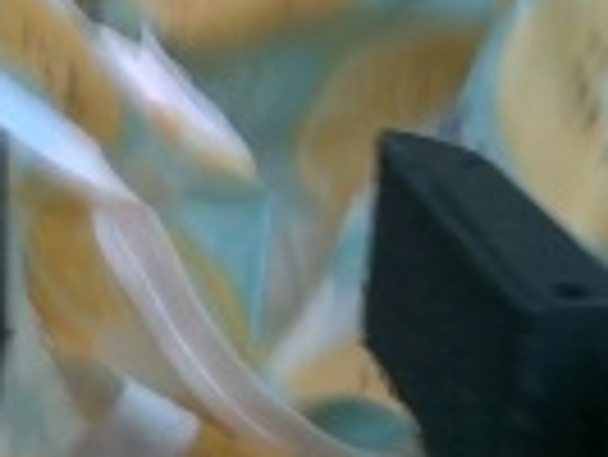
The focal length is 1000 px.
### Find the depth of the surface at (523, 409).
3.0 inches

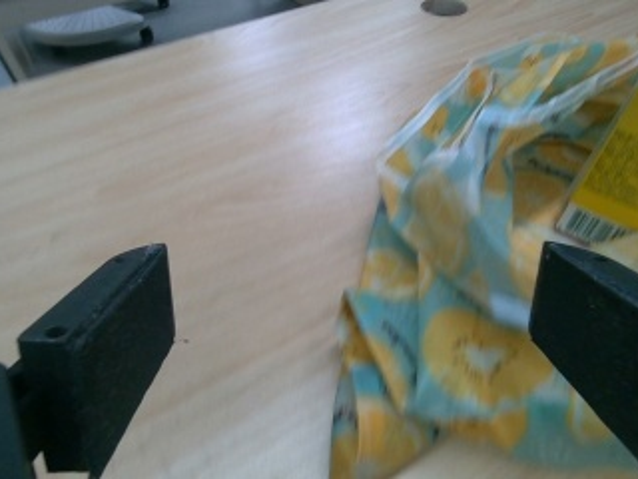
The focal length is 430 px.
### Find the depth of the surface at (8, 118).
13.2 inches

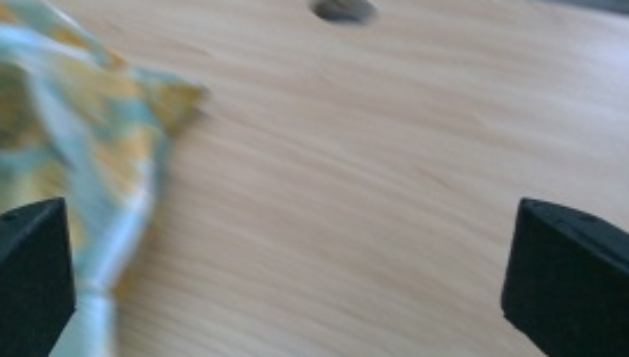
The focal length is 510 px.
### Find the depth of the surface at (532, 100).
13.0 inches

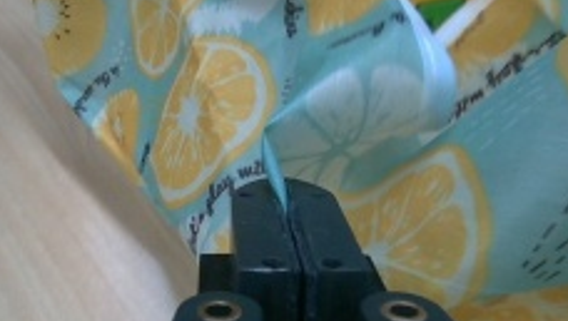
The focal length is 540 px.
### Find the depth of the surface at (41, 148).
10.3 inches

